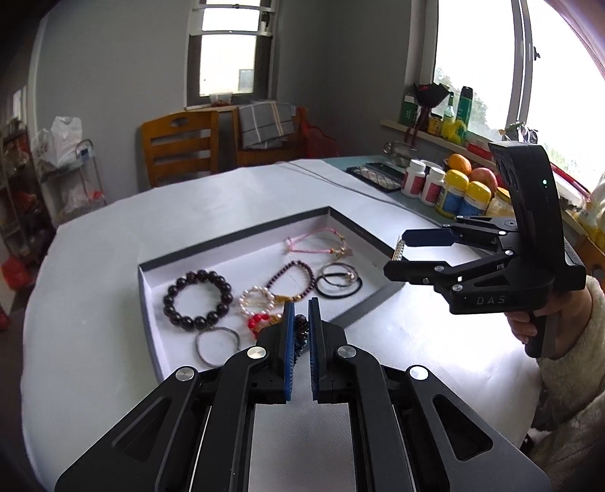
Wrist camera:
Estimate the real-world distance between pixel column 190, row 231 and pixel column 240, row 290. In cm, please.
About 16.7 centimetres apart.
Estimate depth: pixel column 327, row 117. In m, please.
The depth is 1.295 metres.
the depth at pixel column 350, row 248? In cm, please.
Pixel column 350, row 248 sits about 34.8 centimetres away.
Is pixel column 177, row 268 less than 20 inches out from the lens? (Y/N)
Y.
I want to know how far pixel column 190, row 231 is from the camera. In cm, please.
Pixel column 190, row 231 sits about 36.0 centimetres away.
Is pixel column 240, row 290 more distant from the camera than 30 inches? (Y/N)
N.
